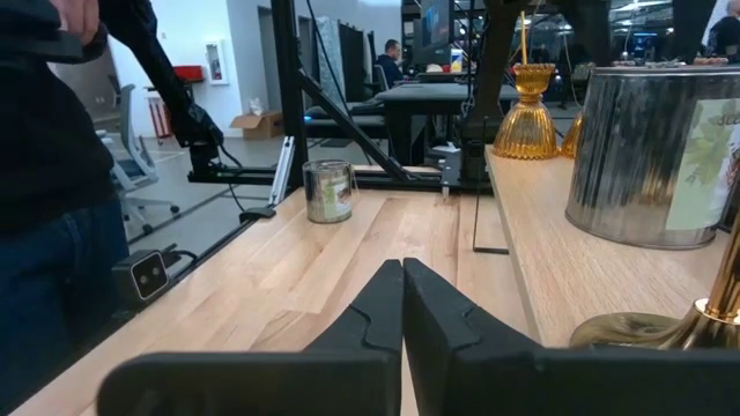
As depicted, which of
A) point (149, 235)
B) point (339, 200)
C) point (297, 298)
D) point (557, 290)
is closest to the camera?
point (557, 290)

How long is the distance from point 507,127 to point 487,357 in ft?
1.31

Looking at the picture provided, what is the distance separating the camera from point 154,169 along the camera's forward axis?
2909 millimetres

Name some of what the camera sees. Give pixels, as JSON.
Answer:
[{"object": "person", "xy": [46, 198]}]

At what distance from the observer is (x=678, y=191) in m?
0.18

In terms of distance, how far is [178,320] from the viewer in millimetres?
394

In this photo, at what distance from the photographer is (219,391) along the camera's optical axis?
0.114ft

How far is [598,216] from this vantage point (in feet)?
0.67

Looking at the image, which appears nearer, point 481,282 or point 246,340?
point 246,340

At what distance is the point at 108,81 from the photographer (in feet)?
16.66

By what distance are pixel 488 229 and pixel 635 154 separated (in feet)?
1.31

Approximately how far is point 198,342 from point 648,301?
0.36 metres

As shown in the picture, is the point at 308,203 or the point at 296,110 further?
the point at 296,110

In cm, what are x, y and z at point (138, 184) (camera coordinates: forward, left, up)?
(268.0, 165.0, 18.3)

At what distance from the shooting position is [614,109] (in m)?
0.19

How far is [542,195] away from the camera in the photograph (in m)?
0.29

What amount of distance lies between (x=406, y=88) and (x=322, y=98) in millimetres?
739

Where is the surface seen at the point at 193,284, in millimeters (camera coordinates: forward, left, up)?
(459, 214, -92)
